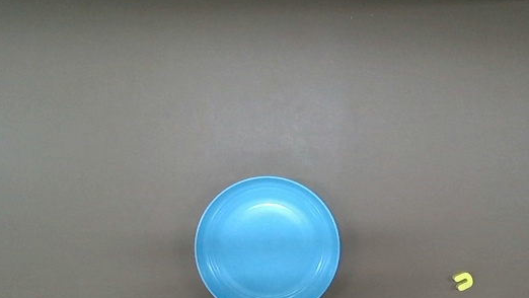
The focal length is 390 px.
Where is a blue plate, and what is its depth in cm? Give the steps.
Location: (267, 234)
Opposite edges: (195, 247), (339, 247)
Size in the image = 339 − 195 = 144 px
True size ≈ 19.9 cm
Depth = focal length × true size / size in the image = 390 × 19.9 / 144 = 53.9 cm
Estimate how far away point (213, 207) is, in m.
0.537
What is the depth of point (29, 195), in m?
0.555
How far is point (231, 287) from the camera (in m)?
0.553
